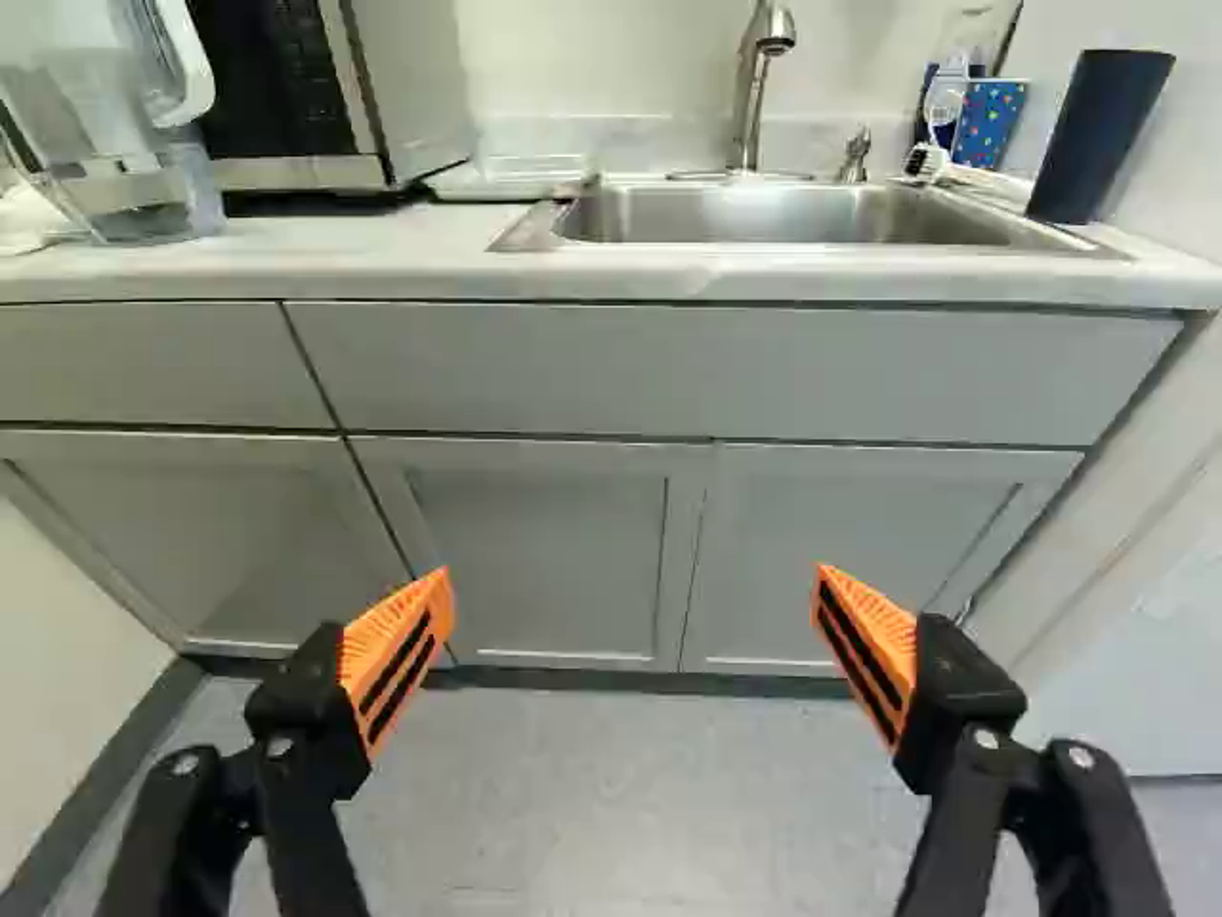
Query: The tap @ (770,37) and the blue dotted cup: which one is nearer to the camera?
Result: The tap.
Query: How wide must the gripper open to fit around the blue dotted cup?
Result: 7.8 centimeters.
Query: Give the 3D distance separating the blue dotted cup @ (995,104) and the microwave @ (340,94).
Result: 90.7 centimeters.
